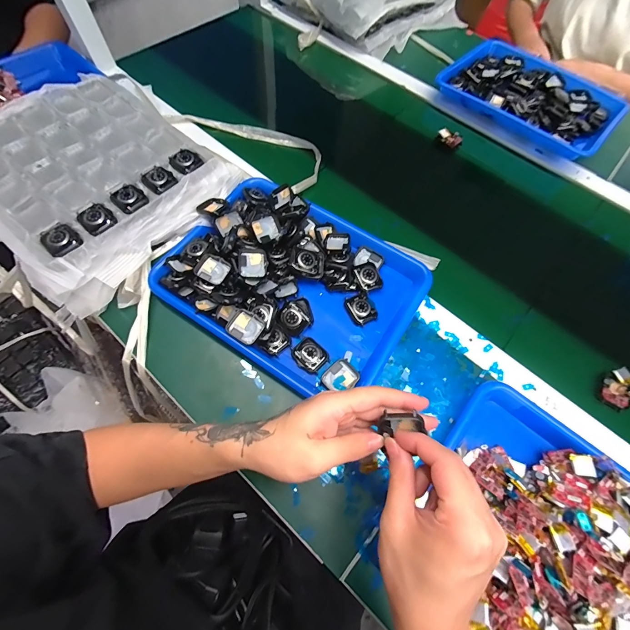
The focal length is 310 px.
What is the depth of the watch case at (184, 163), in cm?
46.1
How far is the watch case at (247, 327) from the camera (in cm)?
39.7
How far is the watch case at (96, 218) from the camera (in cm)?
41.2
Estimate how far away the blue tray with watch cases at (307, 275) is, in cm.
44.1
